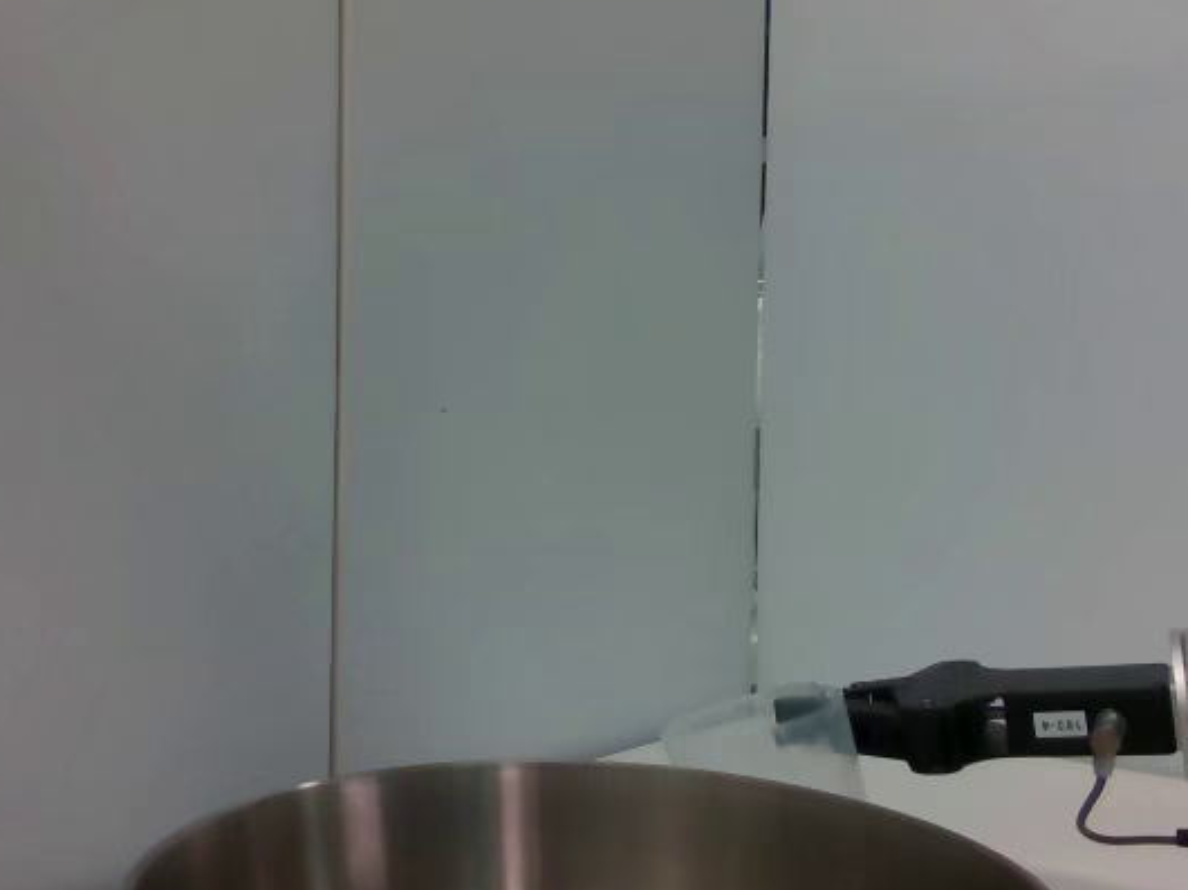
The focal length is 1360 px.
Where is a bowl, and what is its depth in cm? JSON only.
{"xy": [583, 875], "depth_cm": 42.3}
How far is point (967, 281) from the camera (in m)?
0.85
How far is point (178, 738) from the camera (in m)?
0.59
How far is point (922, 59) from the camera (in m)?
0.87
